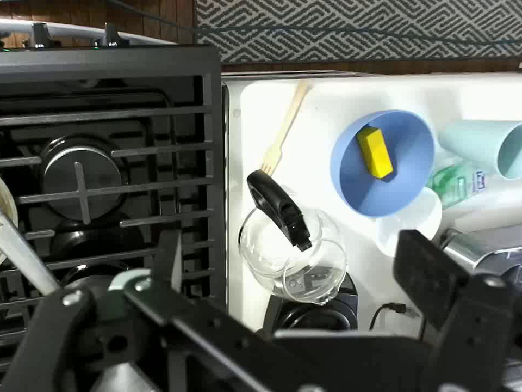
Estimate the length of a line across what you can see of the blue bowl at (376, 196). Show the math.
True size: about 16.2 cm
Opposite edges: (330, 163), (432, 163)
Size in the image = 432 - 330 = 102 px
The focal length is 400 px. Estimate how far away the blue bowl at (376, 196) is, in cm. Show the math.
Depth = focal length * true size / size in the image = 400 * 16.2 / 102 = 63.5 cm
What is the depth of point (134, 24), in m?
1.363
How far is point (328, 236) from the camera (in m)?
0.662
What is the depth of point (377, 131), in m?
0.623
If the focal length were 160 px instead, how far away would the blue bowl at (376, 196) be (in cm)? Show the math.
Depth = focal length * true size / size in the image = 160 * 16.2 / 102 = 25.4 cm
